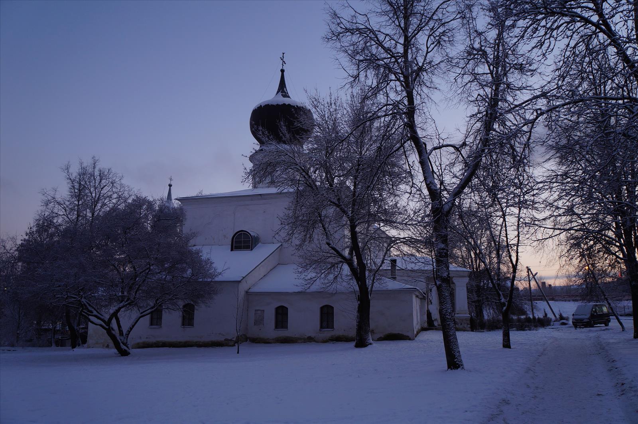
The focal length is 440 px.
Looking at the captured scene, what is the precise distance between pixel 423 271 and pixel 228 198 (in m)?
13.0

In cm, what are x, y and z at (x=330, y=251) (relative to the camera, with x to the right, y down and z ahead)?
(52, 175, 1930)

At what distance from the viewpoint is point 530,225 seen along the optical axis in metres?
7.05

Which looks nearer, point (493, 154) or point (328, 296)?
point (493, 154)

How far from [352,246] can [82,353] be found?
1475 centimetres

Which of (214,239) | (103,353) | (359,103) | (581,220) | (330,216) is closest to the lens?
(581,220)

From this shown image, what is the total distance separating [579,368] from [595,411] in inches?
214

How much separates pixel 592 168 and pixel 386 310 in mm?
15802

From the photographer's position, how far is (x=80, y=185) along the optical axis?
85.1ft

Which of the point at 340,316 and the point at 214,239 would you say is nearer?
the point at 340,316

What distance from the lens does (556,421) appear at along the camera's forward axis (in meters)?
7.11

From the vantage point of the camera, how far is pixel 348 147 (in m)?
12.1

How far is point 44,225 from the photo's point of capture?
21.6 metres

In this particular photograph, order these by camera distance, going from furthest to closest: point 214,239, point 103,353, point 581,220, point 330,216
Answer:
point 214,239 > point 103,353 > point 330,216 > point 581,220

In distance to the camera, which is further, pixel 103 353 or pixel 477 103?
pixel 103 353

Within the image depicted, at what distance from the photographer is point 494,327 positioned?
103ft

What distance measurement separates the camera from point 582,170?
7742mm

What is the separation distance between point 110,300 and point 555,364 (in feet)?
52.9

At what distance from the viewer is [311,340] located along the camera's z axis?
22.2m

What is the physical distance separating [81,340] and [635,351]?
1325 inches

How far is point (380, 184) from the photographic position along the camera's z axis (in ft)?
38.1

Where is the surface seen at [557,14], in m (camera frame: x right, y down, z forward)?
(3.97, -3.28, 7.34)

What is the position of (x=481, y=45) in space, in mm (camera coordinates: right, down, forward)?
(3245, -3329, 8820)
